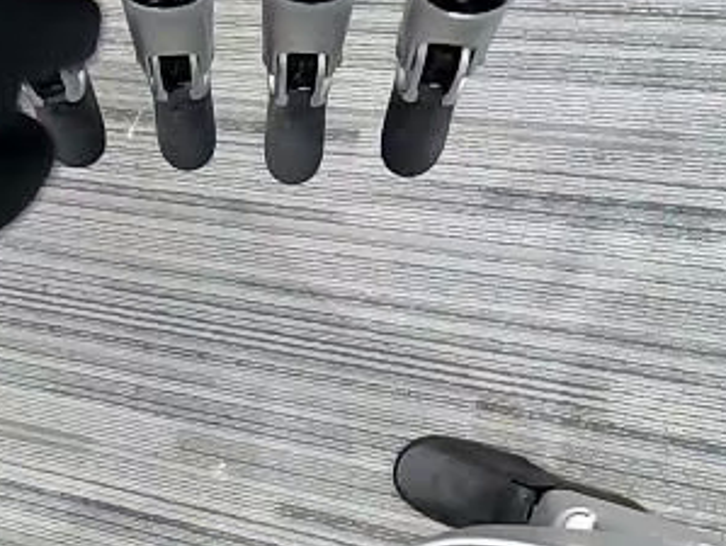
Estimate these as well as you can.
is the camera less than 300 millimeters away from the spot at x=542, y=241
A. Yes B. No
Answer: B
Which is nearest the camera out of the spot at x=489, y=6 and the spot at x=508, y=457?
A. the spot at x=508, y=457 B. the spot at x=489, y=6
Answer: B
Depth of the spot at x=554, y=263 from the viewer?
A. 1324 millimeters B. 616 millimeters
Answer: B
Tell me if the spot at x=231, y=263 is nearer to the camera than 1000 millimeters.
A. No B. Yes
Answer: B
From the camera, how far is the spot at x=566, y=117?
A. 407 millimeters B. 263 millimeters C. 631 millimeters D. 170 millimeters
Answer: C
